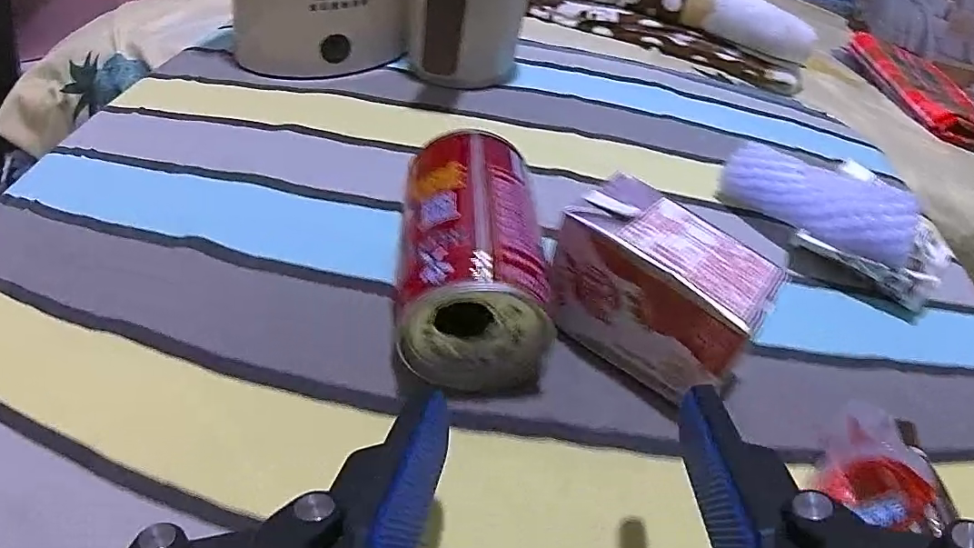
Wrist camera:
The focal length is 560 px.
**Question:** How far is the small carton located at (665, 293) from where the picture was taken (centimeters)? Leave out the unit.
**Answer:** 16.8

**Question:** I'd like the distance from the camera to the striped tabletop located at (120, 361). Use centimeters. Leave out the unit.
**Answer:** 14.7

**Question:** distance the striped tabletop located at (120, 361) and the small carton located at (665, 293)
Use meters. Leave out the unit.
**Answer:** 0.189

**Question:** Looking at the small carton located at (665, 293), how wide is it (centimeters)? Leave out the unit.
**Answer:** 7.0

